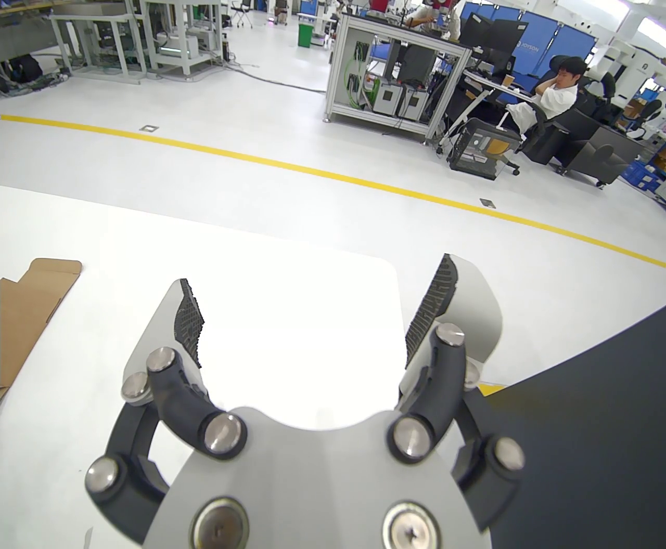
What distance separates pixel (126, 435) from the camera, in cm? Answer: 6.9 cm
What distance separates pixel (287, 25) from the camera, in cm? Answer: 606.6 cm
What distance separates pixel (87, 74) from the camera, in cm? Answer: 268.0 cm
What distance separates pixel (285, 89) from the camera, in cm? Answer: 315.8 cm
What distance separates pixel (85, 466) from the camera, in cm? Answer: 21.8 cm
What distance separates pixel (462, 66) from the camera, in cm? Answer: 212.1 cm
